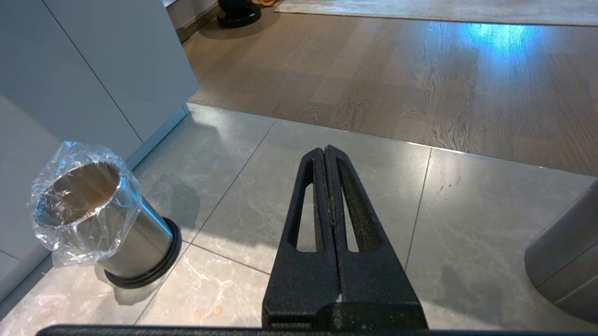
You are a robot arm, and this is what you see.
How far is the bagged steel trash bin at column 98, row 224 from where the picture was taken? 65.0 cm, roughly.
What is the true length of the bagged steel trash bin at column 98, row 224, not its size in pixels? I'd say 39.2 cm.
